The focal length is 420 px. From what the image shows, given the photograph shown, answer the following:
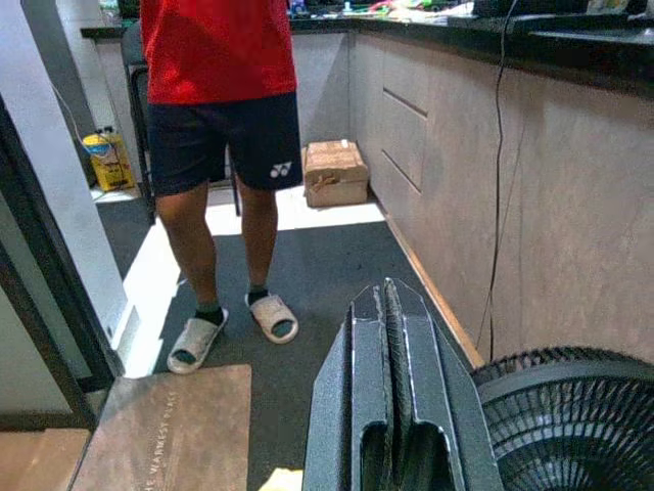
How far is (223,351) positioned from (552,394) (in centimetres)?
104.7

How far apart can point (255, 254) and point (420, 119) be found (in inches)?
27.00

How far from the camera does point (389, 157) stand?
5.674 feet

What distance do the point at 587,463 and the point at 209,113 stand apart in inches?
37.05

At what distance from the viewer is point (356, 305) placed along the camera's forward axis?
9.6cm

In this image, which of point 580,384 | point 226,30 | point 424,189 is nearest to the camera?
point 580,384

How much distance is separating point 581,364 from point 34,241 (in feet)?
3.39

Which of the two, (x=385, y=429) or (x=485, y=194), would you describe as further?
(x=485, y=194)

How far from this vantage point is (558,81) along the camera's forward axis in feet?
2.38

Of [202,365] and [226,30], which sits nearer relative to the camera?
[226,30]

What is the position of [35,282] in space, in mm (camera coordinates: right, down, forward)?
(-662, 85, 937)

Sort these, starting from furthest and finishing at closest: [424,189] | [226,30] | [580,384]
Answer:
[424,189], [226,30], [580,384]

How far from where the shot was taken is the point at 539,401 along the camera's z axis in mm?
387

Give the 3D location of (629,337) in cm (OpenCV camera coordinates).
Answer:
(44.9, 13.8, 62.8)

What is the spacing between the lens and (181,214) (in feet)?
3.36

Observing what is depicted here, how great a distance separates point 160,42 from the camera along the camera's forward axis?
927 millimetres

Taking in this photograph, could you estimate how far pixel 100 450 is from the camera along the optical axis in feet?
3.29

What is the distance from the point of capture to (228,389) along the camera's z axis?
3.761ft

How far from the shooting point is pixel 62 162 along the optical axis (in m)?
1.01

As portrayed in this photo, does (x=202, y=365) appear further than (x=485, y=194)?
Yes

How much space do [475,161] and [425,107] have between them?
360 millimetres

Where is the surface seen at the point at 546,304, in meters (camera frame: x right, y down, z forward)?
(0.422, 0.116, 0.818)

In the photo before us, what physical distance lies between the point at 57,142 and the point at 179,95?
0.33m
